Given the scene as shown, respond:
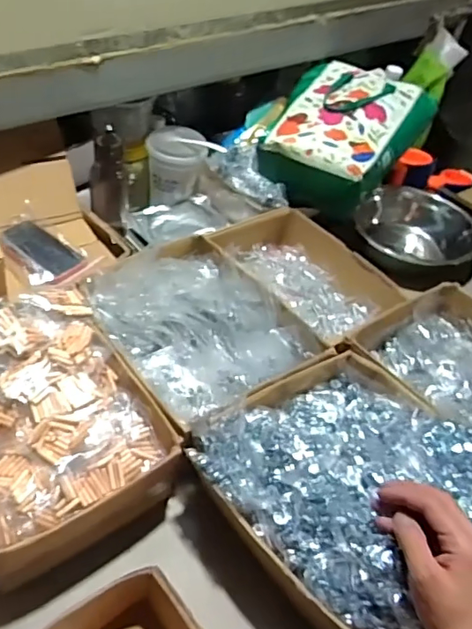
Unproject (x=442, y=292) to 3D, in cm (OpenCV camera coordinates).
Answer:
(30.6, -2.8, 88.2)

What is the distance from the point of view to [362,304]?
0.969m

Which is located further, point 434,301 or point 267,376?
point 434,301

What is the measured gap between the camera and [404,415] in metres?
0.679

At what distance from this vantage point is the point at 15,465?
0.551m

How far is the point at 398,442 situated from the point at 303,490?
161mm

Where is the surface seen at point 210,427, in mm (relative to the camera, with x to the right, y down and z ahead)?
(-35, 136, 610)

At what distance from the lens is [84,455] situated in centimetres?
55.5

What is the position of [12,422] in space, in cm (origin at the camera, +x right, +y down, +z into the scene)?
(-26.7, 13.0, 57.3)

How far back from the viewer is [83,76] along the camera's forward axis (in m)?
0.806

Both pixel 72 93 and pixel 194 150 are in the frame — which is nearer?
pixel 72 93

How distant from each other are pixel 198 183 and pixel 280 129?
189 millimetres

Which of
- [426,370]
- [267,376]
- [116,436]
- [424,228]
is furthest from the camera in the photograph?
[424,228]

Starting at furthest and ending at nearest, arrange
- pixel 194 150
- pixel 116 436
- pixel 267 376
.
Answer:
pixel 194 150 > pixel 267 376 > pixel 116 436

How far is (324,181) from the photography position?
100.5 cm

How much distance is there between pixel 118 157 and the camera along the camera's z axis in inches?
33.83

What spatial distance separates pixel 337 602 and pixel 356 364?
32.1 centimetres

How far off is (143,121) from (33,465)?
2.261 ft

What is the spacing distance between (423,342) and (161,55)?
62.8cm

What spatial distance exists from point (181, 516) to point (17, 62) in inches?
27.28

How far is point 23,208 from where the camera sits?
0.838 meters

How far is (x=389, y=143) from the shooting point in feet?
3.389

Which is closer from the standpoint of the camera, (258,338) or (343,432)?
(343,432)
